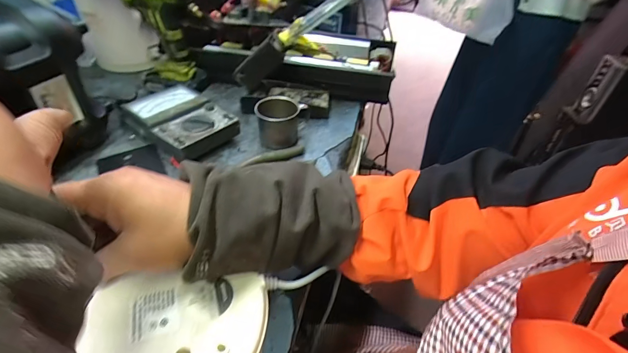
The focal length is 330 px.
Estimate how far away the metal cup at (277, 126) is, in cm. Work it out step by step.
Opposite edges: (280, 95), (280, 149)
Real size ≈ 8.7 cm
Apparent size = 149 − 95 = 54 px
Distance = focal length × real size / apparent size = 330 × 8.7 / 54 = 53.2 cm
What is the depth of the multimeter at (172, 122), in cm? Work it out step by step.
Opposite edges: (120, 106), (239, 133)
Real size ≈ 19.7 cm
Apparent size = √((239 − 120)² + (133 − 106)²) = 122 px
Distance = focal length × real size / apparent size = 330 × 19.7 / 122 = 53.3 cm
